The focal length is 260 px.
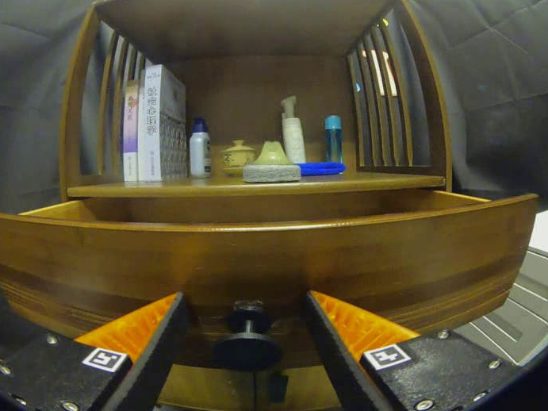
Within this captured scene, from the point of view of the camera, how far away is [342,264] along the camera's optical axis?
147 millimetres

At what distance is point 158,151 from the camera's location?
1.318 ft

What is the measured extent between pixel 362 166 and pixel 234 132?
33.2 cm

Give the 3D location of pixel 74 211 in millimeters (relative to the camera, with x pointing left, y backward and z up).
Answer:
(249, -258, -14)

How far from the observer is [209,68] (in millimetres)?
574

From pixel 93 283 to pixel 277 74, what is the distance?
0.651 meters

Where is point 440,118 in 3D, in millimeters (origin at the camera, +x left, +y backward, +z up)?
(-232, -281, 127)

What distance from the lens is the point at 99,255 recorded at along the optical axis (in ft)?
0.444

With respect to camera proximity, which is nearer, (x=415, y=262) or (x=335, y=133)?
(x=415, y=262)

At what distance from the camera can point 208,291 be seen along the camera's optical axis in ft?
0.473

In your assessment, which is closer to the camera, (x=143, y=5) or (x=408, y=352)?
(x=408, y=352)

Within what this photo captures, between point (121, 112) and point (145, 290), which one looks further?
point (121, 112)

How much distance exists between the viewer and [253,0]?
1.048 feet

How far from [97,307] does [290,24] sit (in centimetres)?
61.3

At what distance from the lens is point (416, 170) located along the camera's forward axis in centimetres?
37.3

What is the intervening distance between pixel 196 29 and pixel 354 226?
0.546 meters

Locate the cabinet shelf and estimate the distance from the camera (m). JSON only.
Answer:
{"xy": [241, 188], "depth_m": 0.290}

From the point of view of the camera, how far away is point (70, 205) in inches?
9.98
